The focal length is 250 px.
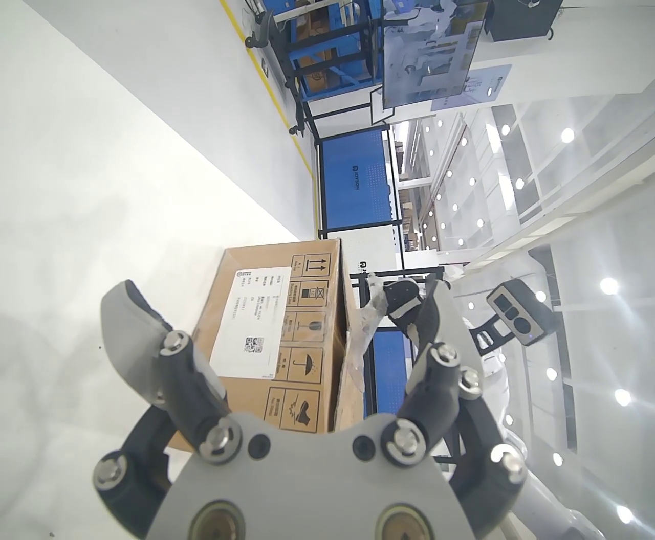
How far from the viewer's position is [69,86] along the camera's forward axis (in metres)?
0.15

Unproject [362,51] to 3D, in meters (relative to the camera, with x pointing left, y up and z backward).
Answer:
(-0.448, 2.016, -2.110)

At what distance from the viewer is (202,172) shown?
304mm

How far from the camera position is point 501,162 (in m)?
4.16

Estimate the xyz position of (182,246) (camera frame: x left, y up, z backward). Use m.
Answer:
(0.140, 0.030, -0.261)

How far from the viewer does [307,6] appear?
79.77 inches

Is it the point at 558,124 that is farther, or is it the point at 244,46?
the point at 558,124

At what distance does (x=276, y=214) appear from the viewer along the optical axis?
2095 mm

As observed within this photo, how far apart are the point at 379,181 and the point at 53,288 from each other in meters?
3.58

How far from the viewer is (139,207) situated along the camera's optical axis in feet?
0.70

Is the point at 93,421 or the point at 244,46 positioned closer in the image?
the point at 93,421

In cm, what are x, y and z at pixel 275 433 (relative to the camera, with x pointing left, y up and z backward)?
(0.9, -3.8, -5.7)

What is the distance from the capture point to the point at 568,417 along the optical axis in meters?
3.54

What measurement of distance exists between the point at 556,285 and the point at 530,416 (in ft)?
7.87

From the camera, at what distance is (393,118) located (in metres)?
3.15

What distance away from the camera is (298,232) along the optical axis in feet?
8.54

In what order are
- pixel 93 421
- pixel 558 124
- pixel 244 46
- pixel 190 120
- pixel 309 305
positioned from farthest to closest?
pixel 558 124 → pixel 244 46 → pixel 190 120 → pixel 309 305 → pixel 93 421

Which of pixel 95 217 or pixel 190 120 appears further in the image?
pixel 190 120

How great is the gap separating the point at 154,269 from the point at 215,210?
0.424 ft

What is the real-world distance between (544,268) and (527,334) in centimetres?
526.9

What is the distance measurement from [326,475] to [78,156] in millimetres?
239

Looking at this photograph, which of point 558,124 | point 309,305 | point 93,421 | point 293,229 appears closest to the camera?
point 93,421

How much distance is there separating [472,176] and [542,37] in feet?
9.26
